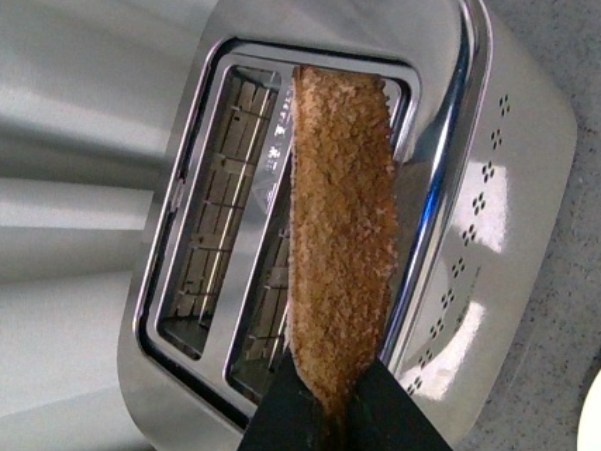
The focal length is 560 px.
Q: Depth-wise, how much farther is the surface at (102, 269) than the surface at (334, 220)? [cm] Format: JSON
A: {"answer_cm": 31}
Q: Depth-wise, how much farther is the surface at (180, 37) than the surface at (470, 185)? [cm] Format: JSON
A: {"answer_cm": 18}
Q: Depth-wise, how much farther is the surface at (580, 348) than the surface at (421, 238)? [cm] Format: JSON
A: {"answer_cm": 13}
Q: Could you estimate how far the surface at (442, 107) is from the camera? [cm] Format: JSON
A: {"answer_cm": 20}
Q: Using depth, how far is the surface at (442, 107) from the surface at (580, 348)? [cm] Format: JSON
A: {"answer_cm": 21}
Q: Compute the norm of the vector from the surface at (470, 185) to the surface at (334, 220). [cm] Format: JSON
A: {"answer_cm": 15}
